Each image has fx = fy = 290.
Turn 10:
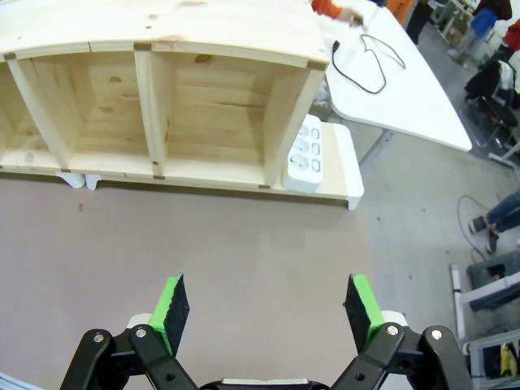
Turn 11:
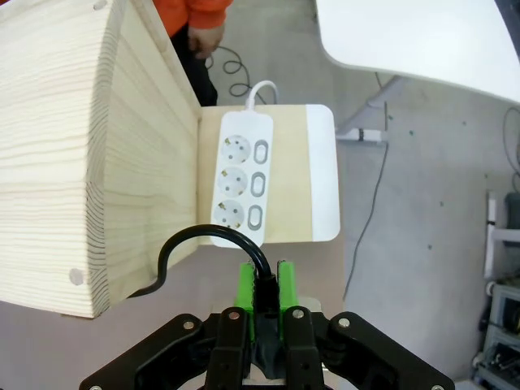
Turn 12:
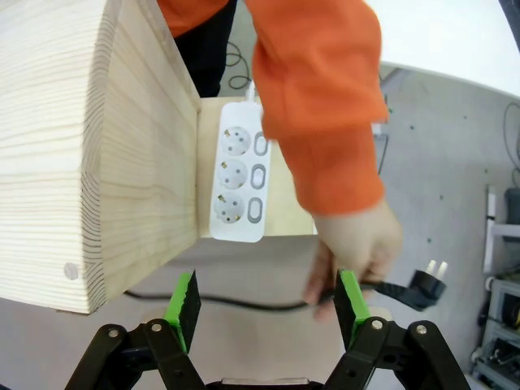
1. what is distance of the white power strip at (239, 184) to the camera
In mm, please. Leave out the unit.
365
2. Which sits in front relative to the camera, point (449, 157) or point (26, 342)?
point (26, 342)
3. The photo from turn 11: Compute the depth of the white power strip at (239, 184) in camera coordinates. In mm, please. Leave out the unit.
372
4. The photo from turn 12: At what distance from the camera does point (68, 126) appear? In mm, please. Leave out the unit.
110
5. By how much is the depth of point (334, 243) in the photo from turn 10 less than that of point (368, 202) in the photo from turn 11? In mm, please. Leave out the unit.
831
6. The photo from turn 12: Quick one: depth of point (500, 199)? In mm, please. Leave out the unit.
1433
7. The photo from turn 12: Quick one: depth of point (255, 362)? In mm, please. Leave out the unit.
449
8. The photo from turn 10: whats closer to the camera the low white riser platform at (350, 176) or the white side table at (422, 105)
low white riser platform
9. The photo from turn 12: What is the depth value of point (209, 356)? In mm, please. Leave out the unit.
446
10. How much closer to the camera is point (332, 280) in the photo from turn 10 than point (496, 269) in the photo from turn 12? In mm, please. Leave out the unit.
868
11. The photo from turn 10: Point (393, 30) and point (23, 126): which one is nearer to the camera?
point (23, 126)
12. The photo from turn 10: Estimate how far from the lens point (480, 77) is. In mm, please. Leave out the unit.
2593
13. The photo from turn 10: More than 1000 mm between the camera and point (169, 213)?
No.
